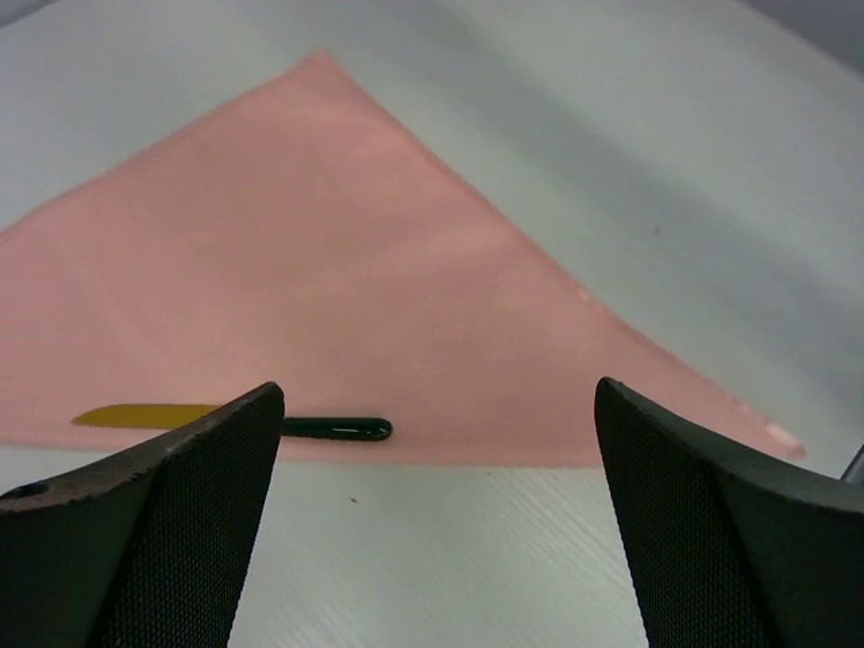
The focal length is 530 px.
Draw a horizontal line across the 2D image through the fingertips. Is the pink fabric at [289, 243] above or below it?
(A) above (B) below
A
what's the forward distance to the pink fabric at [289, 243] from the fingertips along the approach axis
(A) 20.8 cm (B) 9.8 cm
A
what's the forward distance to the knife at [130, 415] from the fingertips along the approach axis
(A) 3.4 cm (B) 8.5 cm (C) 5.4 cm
B
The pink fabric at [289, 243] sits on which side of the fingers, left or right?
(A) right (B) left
B
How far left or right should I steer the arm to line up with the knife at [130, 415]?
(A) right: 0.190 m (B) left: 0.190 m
B
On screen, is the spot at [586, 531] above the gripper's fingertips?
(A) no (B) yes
A
